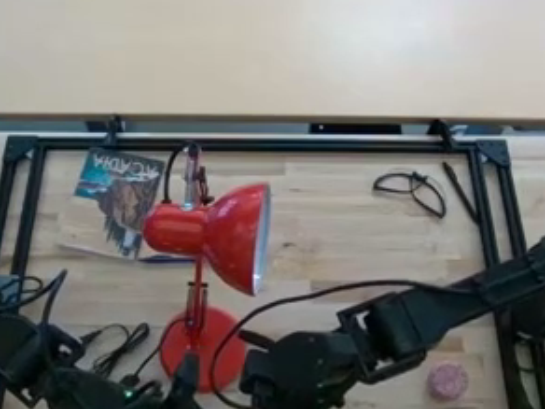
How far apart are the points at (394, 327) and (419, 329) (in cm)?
2.4
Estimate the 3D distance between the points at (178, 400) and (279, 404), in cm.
11.4
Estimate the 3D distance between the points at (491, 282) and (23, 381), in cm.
50.1
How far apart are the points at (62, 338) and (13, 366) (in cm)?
5.6
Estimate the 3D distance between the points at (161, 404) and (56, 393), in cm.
14.0
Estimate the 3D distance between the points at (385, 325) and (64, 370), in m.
0.34
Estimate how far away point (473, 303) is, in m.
0.62
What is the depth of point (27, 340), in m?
0.63
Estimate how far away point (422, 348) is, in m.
0.61
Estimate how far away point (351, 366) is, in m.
0.61
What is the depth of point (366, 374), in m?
0.60
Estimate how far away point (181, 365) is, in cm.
64.0
